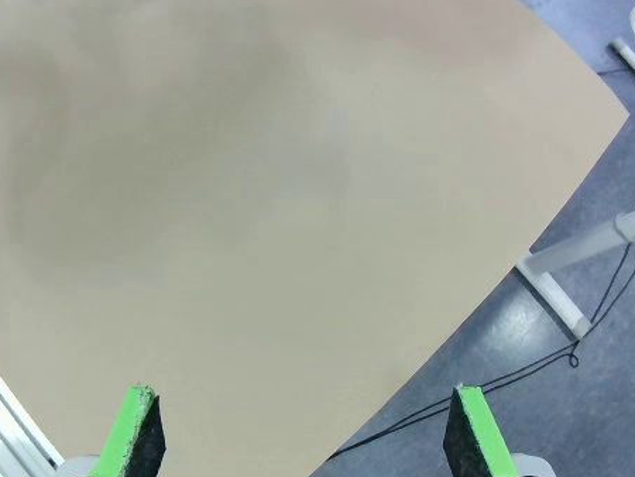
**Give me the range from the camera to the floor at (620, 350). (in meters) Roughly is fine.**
1.31 meters.

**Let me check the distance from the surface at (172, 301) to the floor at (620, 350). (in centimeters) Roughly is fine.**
141 centimeters.

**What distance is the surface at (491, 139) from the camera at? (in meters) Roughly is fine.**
0.43 meters.

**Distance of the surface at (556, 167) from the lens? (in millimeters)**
432 millimeters.

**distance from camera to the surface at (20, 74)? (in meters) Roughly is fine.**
0.40 meters.

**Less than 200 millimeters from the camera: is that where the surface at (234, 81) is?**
No.

